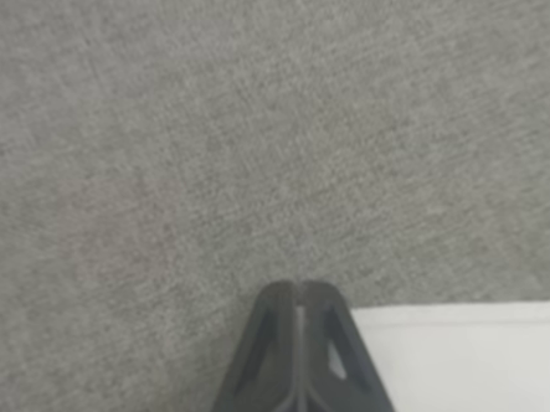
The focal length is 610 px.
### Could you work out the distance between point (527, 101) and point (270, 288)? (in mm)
64 millimeters

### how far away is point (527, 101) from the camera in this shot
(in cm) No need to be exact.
12 centimeters

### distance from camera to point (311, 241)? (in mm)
107 millimeters

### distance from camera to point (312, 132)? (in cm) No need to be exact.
11 centimeters

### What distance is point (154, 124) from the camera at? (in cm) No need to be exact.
11 centimeters

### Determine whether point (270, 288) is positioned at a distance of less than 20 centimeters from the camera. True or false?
true

